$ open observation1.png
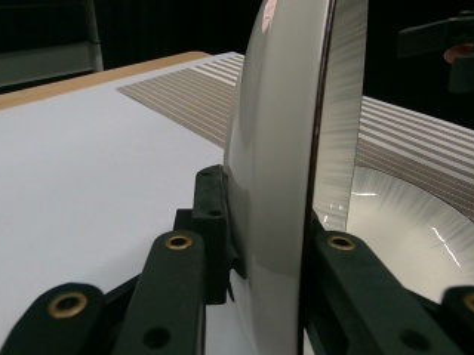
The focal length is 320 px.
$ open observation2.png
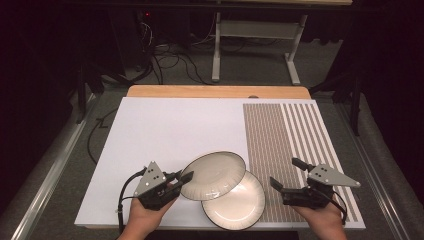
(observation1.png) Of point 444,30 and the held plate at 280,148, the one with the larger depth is point 444,30.
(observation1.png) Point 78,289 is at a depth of 6.0 cm.
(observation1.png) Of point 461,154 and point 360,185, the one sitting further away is point 461,154.
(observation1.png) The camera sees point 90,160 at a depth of 31.8 cm.
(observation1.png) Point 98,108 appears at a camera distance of 40.9 cm.
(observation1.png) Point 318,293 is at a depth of 7.3 cm.
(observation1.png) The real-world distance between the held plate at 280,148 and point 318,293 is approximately 3.4 cm.
